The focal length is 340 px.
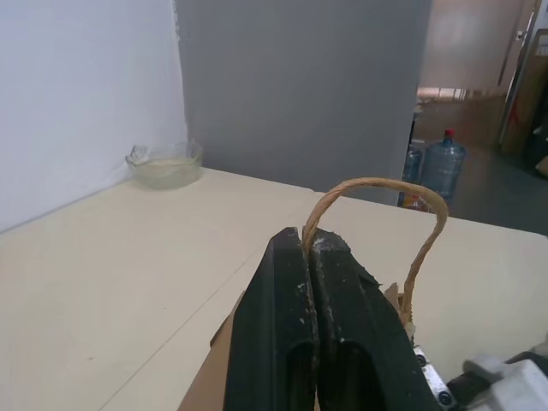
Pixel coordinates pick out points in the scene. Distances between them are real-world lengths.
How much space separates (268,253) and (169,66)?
0.819 m

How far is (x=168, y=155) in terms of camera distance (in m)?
0.797

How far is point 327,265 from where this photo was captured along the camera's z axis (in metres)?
0.072

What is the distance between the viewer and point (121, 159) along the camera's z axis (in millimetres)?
727

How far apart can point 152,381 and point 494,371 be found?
0.272 meters

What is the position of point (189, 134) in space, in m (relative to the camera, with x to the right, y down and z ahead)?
(-0.218, -0.188, 0.873)

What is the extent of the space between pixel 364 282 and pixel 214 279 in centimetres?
38.7

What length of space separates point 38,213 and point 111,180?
0.154m

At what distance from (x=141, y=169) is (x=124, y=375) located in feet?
1.529

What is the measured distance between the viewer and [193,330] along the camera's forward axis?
1.188 ft

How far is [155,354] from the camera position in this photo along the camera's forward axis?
0.334 metres

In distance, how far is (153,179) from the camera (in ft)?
2.285

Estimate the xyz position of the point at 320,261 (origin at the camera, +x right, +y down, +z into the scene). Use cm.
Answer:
(1.0, 1.2, 7.3)

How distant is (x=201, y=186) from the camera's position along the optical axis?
0.711m

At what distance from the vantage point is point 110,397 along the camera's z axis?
29.4 cm

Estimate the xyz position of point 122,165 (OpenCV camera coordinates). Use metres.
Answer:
(-0.329, -0.091, 0.734)

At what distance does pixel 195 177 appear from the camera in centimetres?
73.9
